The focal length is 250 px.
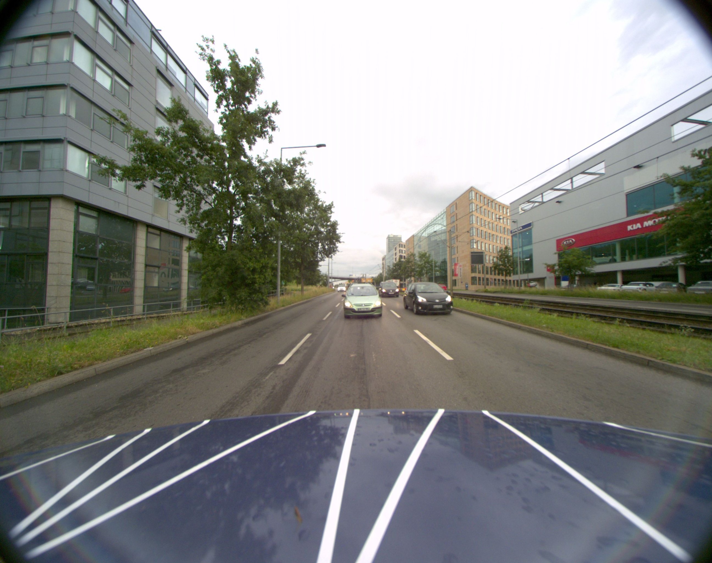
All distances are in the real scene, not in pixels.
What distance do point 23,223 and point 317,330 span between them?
75.7ft

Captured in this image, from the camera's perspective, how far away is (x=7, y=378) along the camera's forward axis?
11.9ft

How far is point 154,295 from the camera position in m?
21.8

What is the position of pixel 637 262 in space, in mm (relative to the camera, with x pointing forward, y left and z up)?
(30577, -34259, 2648)

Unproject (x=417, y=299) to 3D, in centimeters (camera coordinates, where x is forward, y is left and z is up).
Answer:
(1162, -278, -70)

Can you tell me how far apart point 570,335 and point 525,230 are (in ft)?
173

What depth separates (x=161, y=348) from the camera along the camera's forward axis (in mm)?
6410

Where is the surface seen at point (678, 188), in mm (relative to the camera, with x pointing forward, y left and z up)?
(17717, -22740, 6760)

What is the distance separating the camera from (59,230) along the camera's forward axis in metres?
15.1

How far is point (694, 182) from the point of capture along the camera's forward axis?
17.3 metres

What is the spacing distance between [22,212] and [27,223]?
706mm

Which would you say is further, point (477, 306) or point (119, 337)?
point (477, 306)

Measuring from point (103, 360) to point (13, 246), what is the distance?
63.1 ft

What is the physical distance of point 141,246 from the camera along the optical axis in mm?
20404

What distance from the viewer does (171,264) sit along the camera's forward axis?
77.6 feet

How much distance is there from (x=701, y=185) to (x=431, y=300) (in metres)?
20.6

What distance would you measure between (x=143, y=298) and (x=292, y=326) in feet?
60.7

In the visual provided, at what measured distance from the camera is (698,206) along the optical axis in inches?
729

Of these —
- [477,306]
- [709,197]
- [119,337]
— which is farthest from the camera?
[709,197]

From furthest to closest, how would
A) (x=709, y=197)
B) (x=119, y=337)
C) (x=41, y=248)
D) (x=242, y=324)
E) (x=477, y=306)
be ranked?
(x=709, y=197) → (x=41, y=248) → (x=477, y=306) → (x=242, y=324) → (x=119, y=337)

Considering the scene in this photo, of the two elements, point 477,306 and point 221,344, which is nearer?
point 221,344

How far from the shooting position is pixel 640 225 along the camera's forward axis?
30.1 m

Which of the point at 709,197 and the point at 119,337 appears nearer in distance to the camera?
the point at 119,337
